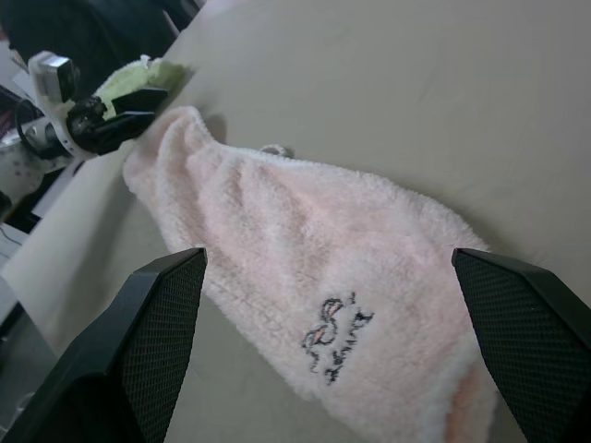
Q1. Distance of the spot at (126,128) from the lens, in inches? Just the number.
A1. 16.9

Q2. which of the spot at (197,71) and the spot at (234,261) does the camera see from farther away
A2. spot at (197,71)

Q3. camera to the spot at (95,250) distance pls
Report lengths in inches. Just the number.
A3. 16.4

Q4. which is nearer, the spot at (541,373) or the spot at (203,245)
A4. spot at (541,373)

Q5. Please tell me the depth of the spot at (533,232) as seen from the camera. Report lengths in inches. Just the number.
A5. 6.0

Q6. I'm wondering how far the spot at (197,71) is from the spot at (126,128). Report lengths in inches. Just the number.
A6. 6.9

